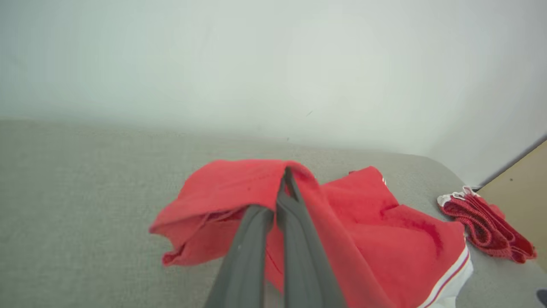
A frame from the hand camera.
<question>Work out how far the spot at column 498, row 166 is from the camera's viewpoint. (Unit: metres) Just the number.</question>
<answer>0.999</answer>
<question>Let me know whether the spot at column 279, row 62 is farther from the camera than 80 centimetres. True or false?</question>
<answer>False</answer>
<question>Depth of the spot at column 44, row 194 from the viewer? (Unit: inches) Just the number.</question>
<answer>7.7</answer>
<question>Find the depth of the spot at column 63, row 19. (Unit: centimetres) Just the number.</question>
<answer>30.7</answer>
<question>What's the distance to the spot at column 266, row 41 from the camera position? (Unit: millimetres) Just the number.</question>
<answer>398</answer>
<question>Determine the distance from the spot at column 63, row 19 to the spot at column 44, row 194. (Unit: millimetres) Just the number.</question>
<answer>291</answer>
